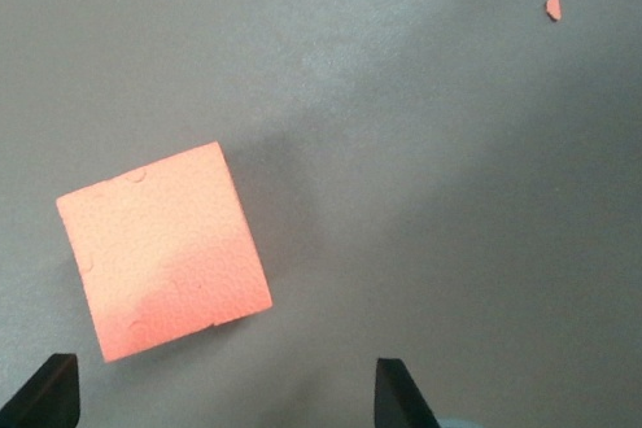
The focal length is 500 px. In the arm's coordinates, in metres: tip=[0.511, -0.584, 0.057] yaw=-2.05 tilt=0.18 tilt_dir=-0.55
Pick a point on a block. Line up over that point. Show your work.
Block: at (164, 250)
Spot straight below the gripper: (235, 348)
Error right in the picture: about -0.021 m
Error up in the picture: about 0.044 m
Picture right, in the arm's axes = (cos(yaw), sin(yaw)) = (cos(-2.05), sin(-2.05)) = (-0.461, -0.887)
Picture up, in the arm's axes = (-sin(yaw), cos(yaw)) = (0.887, -0.461)
Move = error right * picture right + error up * picture up = -0.021 * (-0.461, -0.887) + 0.044 * (0.887, -0.461) = (0.049, -0.002) m
New position = tip + move = (0.511, -0.584) + (0.049, -0.002) = (0.560, -0.586) m
Length of the move = sqrt(0.049^2 + (-0.002)^2) = 0.049 m
Lined up to begin with (within 0.02 m)? 0.049 >= 0.02, so no
